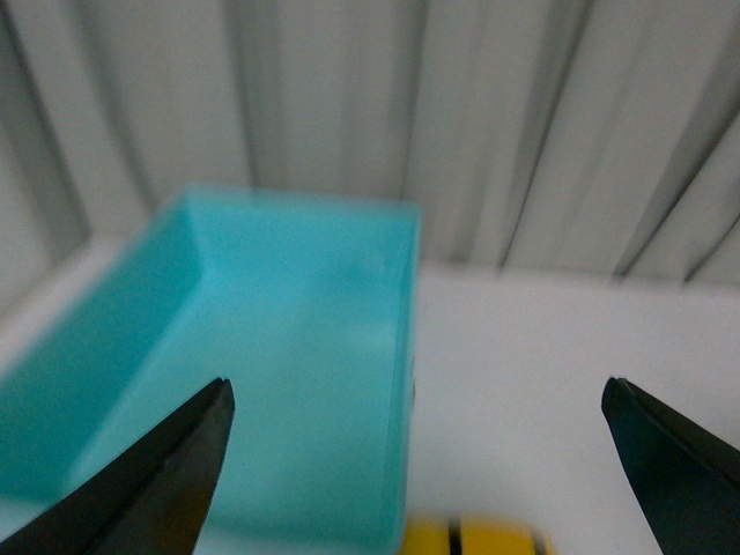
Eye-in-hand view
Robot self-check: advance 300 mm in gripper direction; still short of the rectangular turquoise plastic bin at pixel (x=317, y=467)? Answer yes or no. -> no
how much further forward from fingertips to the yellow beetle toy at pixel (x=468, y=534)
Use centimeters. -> ~7.9 cm
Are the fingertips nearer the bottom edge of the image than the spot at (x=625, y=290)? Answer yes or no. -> yes
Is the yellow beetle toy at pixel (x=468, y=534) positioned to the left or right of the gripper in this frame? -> right
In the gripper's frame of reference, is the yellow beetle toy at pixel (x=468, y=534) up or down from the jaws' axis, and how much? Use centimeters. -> down by 18.7 cm
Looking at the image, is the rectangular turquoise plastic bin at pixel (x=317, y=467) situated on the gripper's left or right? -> left
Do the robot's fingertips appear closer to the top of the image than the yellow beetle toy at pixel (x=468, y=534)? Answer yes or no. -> yes
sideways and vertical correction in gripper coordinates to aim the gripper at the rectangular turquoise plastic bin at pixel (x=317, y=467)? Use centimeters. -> left by 4.7 cm, down by 21.5 cm
